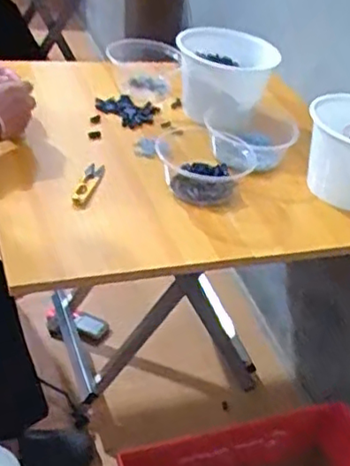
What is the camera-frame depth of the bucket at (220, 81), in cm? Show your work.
Opposite edges: (181, 61), (281, 61)
Actual size across the line of sight ≈ 16.9 cm
Apparent size = 281 - 181 = 100 px
Focal length ≈ 630 px
Depth = focal length × actual size / apparent size = 630 × 16.9 / 100 = 106.5 cm
